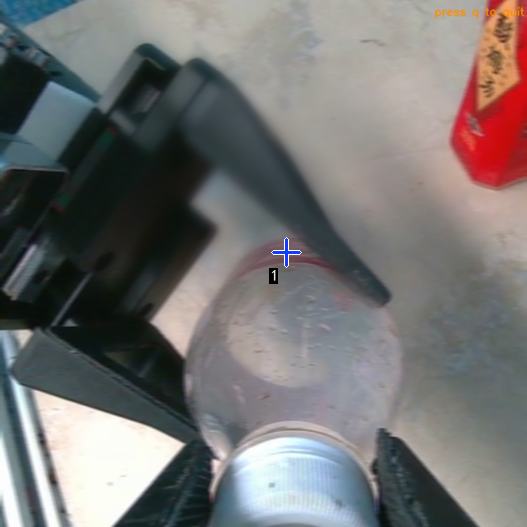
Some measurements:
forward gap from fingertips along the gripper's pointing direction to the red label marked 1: 81 millimetres
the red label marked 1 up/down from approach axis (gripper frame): up by 11 millimetres
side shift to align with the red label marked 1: left by 3 millimetres
